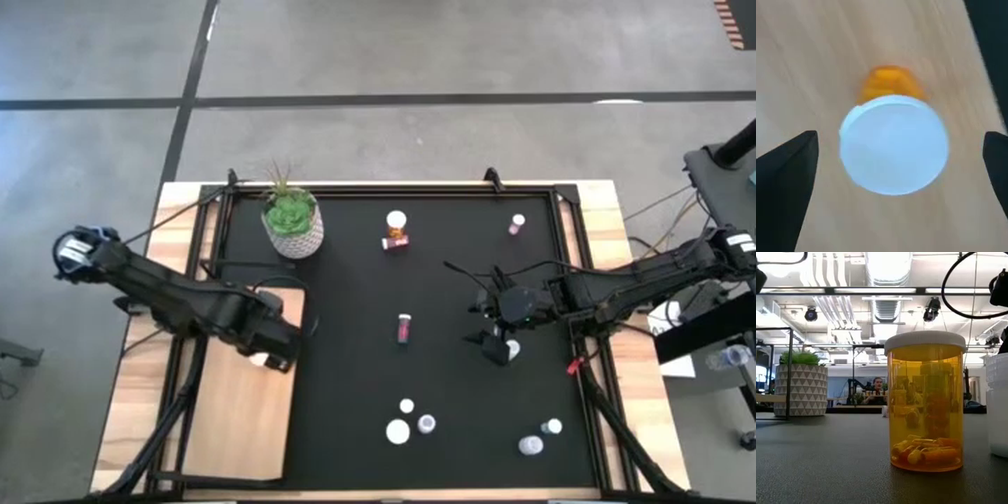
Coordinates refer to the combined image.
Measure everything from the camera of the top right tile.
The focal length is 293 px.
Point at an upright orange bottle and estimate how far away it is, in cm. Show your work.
Location: (894, 137)
Endpoints: (842, 163), (931, 108)
Apparent size = sqrt((931 - 842)^2 + (163 - 108)^2) = 105 px
Actual size: about 4.0 cm
Distance = focal length * actual size / apparent size = 293 * 4.0 / 105 = 11.2 cm
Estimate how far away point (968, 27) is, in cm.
16.9
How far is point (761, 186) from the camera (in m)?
0.065
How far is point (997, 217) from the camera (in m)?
0.218
